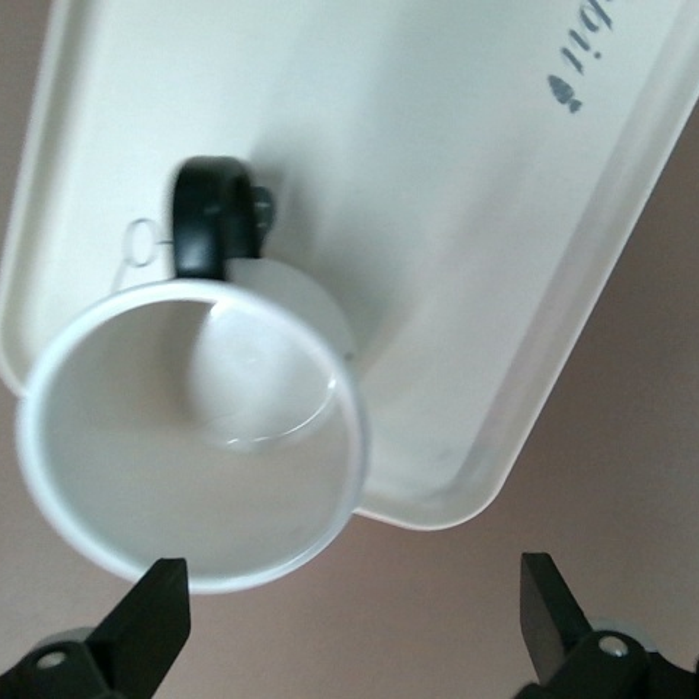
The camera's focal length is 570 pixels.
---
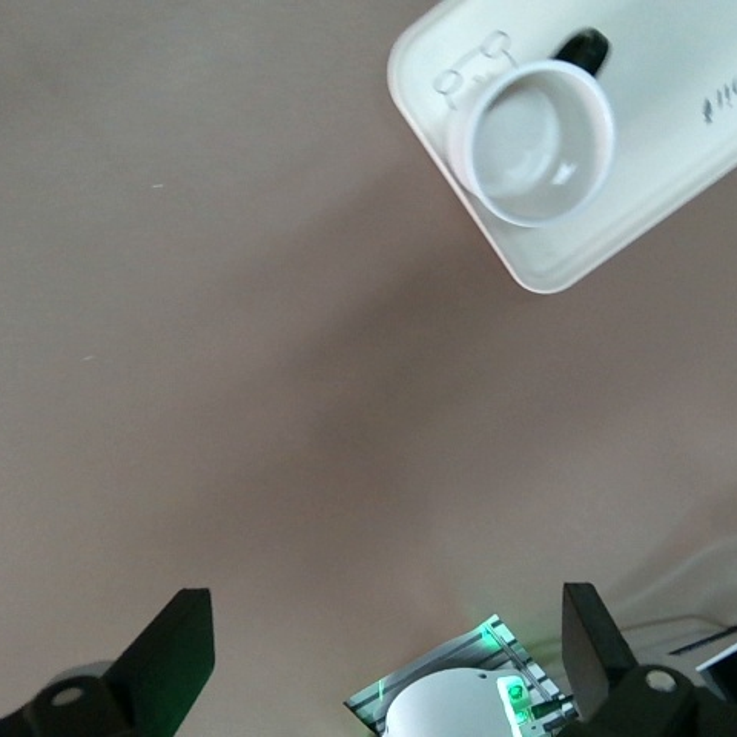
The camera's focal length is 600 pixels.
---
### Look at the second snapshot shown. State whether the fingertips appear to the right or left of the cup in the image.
Left.

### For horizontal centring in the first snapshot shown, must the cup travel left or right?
Right.

